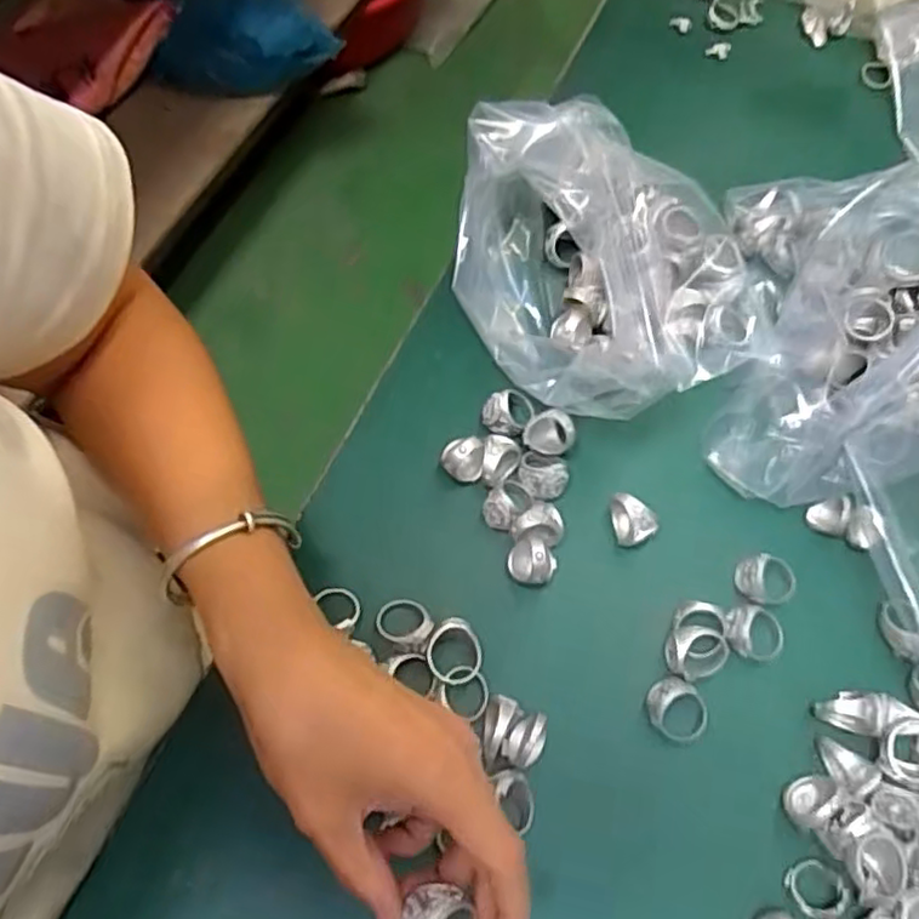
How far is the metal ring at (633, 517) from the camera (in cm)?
39.1
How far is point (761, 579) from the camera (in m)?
0.381
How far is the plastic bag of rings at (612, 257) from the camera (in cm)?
40.5
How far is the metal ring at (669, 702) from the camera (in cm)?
35.8
